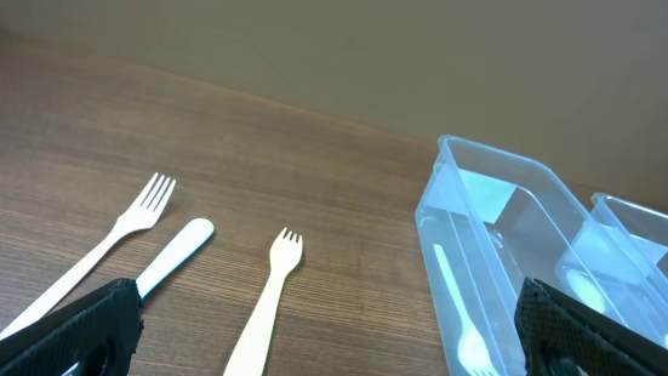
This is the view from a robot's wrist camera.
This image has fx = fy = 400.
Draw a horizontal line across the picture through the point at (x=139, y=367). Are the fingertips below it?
No.
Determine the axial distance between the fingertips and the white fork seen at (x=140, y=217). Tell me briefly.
Approximately 20.3 centimetres.
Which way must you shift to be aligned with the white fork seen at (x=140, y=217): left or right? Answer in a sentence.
For the white fork seen at (x=140, y=217), it's left.
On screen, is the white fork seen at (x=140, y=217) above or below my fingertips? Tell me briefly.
In the 2D image, the white fork seen at (x=140, y=217) is above the fingertips.
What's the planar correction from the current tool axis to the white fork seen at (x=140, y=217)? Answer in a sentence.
Move the gripper 15.9 centimetres left and 11.7 centimetres down.
